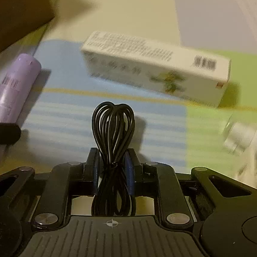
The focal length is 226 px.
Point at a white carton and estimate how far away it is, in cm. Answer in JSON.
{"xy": [157, 70], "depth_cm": 17.5}
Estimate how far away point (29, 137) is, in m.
0.19
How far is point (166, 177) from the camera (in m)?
0.08
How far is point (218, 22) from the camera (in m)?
0.24
